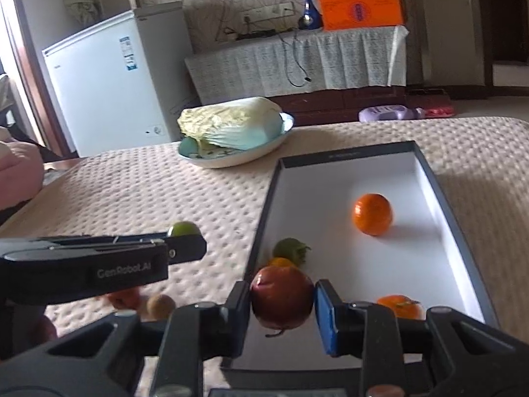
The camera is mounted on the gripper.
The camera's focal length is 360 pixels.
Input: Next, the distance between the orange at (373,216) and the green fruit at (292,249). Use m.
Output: Around 0.082 metres.
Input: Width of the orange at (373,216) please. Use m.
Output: 0.039 metres or so.
